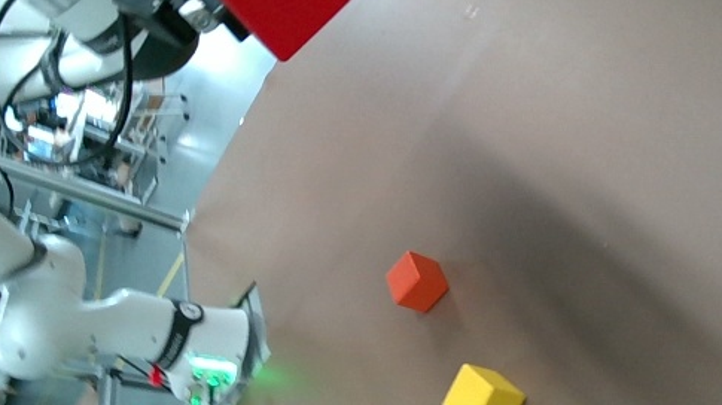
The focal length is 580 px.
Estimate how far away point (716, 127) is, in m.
0.500
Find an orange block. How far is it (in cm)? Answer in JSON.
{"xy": [416, 280], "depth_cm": 68.1}
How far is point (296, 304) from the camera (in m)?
0.992
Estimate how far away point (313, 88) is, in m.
1.254
